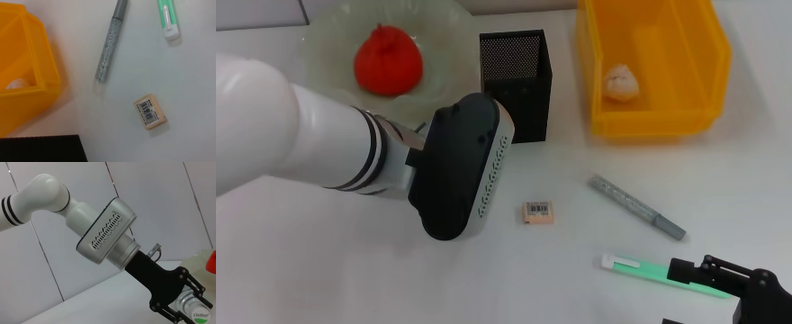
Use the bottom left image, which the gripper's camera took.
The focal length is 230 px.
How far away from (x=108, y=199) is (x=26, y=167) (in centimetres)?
35.8

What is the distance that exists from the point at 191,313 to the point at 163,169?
522mm

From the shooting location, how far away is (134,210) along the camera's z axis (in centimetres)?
97.1

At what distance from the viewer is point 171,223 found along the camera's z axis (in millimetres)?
813

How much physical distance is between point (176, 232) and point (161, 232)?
0.243 ft

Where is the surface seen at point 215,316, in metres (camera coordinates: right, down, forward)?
(0.191, 0.131, 0.405)

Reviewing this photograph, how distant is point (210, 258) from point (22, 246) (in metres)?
0.65

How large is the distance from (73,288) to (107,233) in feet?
2.03

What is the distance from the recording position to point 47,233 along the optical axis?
35.19 inches

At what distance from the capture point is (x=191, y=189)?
69.1 cm

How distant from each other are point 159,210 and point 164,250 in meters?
0.17

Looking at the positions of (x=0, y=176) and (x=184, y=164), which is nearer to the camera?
(x=184, y=164)

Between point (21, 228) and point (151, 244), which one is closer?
point (21, 228)

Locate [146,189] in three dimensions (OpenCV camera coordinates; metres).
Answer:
(0.145, -0.203, 0.862)

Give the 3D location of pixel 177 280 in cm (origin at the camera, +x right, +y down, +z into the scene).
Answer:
(11.4, 6.1, 37.4)

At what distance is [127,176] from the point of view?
929 millimetres

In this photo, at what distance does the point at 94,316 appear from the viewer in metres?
0.62

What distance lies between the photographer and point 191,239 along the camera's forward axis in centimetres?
76.6

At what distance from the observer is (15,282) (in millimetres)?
839

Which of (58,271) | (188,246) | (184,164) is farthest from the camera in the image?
(58,271)

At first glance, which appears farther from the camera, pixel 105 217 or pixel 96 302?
pixel 96 302

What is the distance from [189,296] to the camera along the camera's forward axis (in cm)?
41.0

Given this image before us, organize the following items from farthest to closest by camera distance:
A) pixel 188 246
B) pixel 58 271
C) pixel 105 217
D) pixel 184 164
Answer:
pixel 58 271 > pixel 188 246 > pixel 184 164 > pixel 105 217
